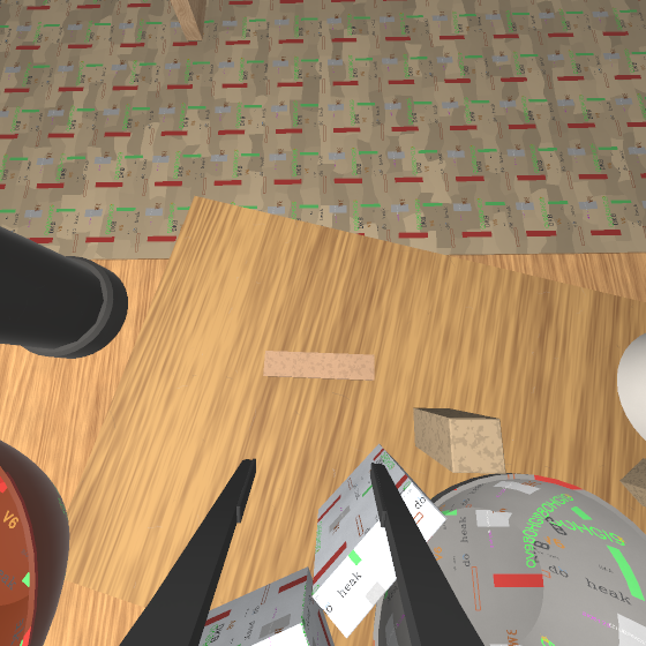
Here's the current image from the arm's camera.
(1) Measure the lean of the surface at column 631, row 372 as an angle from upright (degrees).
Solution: 0
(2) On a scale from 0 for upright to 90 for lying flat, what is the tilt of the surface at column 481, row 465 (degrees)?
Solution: 90
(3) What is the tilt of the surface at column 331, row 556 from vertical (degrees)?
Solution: 0
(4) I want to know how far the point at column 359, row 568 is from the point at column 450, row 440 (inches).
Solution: 3
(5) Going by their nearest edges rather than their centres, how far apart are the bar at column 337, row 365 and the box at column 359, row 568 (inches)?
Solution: 2
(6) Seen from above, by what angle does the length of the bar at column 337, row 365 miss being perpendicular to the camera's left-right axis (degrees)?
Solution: 83
